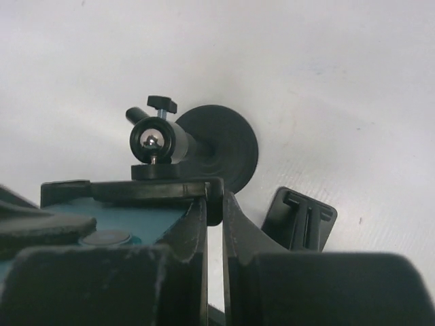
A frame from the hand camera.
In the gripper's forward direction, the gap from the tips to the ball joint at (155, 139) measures 0.8 inches.
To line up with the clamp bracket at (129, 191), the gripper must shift left.
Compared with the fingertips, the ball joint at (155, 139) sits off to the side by 1.3 inches left.
